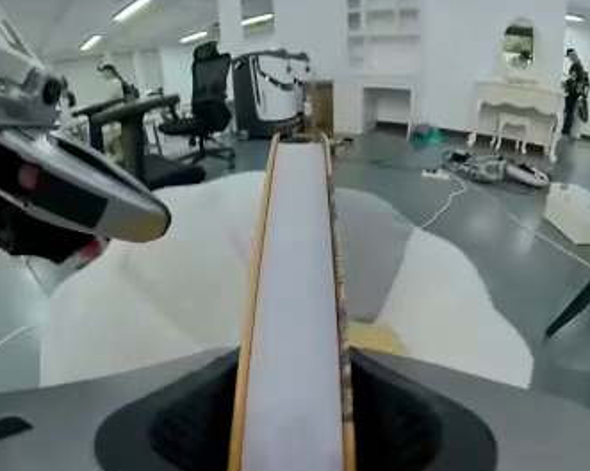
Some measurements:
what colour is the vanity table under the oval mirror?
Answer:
White or off-white
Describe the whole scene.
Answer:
A gripper holds a thick book-like object edge-on in the middle of the view, above a rounded white surface. Part of a silver and black robotic device comes in from the left. Behind are office chairs, a black and white machine, white shelving, a vanity table with an oval mirror, cables on a grey floor, and people in the background.
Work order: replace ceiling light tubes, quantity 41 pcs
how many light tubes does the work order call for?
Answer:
The work order calls for 41 pcs.
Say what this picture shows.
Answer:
A wrist or gripper camera view of a book-like object held upright between dark gripper pads, with a large room of furniture and equipment behind it.
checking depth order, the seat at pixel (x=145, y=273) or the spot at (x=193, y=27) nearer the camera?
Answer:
The seat at pixel (x=145, y=273)
